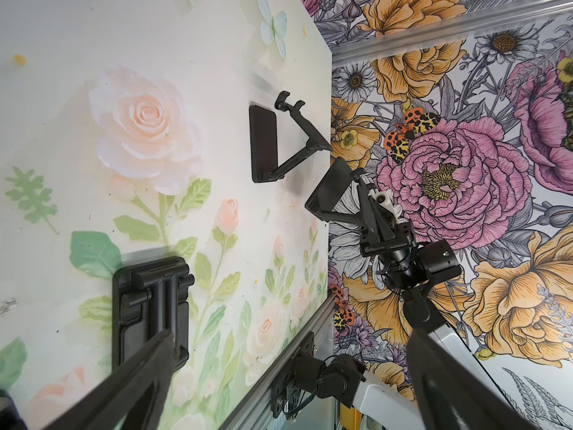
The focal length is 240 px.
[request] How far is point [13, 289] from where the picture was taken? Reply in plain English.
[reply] Measured from the camera, point [13, 289] is 6.5in away.
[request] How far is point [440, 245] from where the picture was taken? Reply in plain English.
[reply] Measured from the camera, point [440, 245] is 18.7in away.
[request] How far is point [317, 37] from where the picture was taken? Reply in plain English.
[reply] Measured from the camera, point [317, 37] is 23.7in away.
